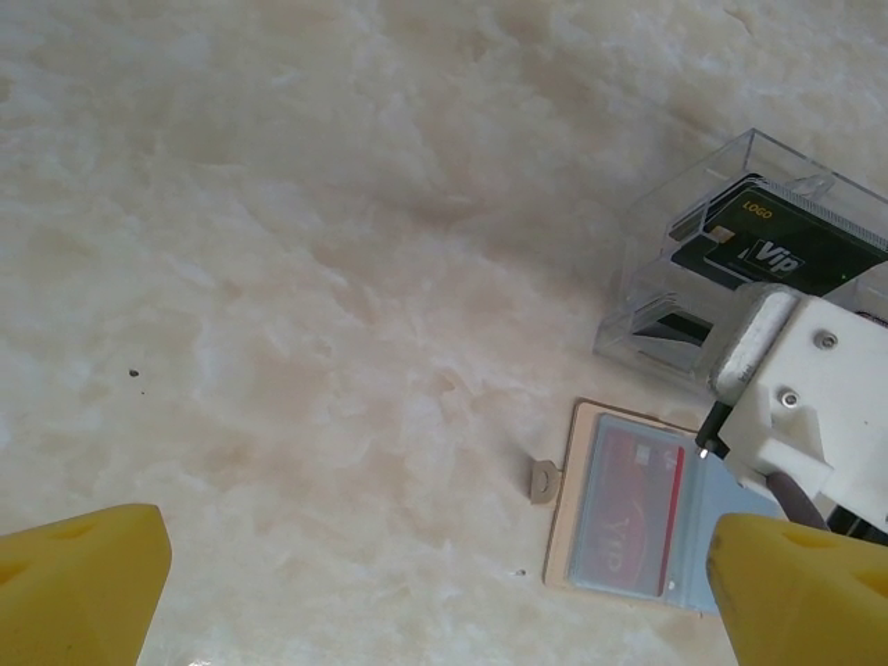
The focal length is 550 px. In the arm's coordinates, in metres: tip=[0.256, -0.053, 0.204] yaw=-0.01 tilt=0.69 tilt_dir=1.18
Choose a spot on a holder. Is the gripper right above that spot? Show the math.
Holder: at (666, 237)
Spot straight below the gripper: (326, 471)
Gap right in the picture ≈ 0.174 m
Gap up in the picture ≈ 0.126 m
Picture right, in the arm's axes = (cos(yaw), sin(yaw)) = (cos(-0.01), sin(-0.01)) = (1.000, -0.010)
Picture up, in the arm's axes = (-sin(yaw), cos(yaw)) = (0.010, 1.000)
Move = gap right · picture right + gap up · picture up = 0.174 · (1.000, -0.010) + 0.126 · (0.010, 1.000) = (0.175, 0.124) m
Goal = tip + move = (0.256, -0.053) + (0.175, 0.124) = (0.431, 0.071) m
Distance to move = √(0.175² + 0.124²) = 0.214 m
Lined up (within 0.02 m)? 0.214 ≥ 0.02, so no
